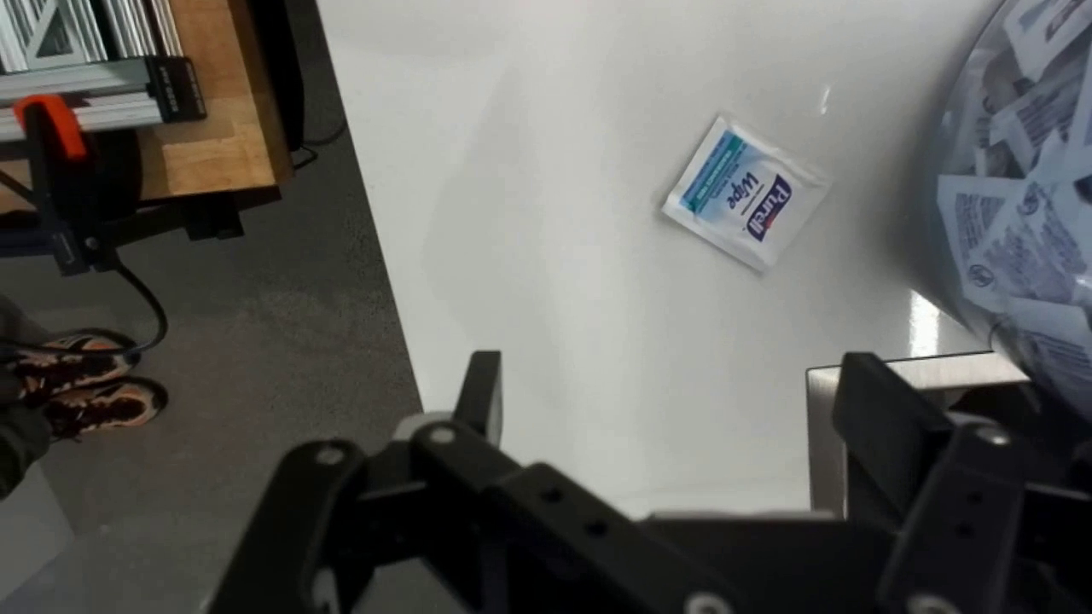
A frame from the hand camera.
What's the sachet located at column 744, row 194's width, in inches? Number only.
2.3
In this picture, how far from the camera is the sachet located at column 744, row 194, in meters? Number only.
0.279
